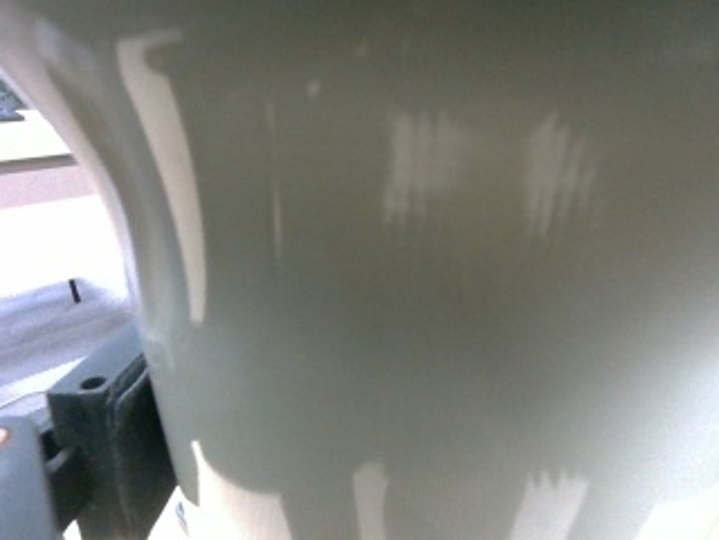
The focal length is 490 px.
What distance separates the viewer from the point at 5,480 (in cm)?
5.7

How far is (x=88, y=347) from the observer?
174.4 cm

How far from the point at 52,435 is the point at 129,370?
0.012 metres

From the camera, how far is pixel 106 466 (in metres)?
0.068

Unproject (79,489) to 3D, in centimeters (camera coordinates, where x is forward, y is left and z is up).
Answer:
(6.7, 3.8, -3.0)

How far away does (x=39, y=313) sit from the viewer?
195.7 centimetres

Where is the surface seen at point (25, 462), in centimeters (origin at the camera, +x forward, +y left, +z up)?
(6.0, 4.0, -2.3)

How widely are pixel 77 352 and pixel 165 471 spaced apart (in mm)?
1902

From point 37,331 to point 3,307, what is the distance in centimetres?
30.5

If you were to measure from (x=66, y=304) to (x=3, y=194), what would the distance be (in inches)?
33.74

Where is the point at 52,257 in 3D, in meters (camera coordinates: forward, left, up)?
(1.408, 0.859, 0.035)

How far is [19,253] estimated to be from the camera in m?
1.348

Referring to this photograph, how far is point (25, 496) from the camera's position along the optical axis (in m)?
0.055

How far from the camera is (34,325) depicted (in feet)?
6.157

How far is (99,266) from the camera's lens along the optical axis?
59.29 inches

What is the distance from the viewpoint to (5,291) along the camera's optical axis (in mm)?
1363
